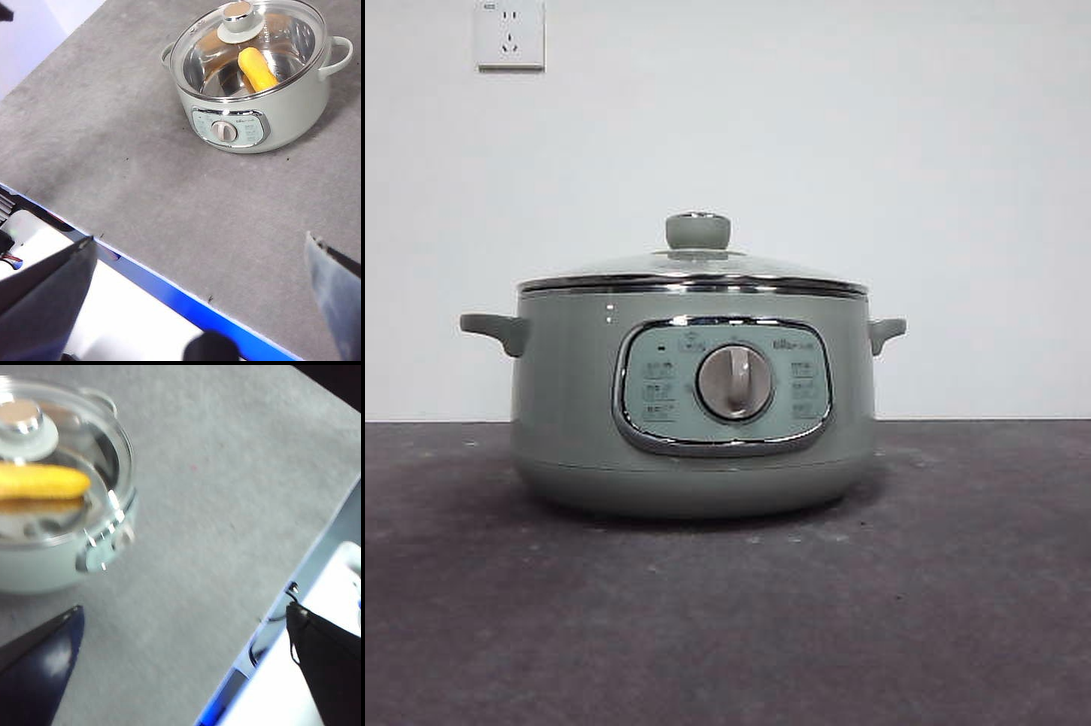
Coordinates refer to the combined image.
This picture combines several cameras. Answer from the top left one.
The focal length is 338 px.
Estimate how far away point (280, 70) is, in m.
0.580
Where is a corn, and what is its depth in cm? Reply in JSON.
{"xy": [259, 67], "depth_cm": 54.1}
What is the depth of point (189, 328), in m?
0.443
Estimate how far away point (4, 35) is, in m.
1.379
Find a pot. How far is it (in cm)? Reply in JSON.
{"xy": [261, 113], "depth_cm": 46.3}
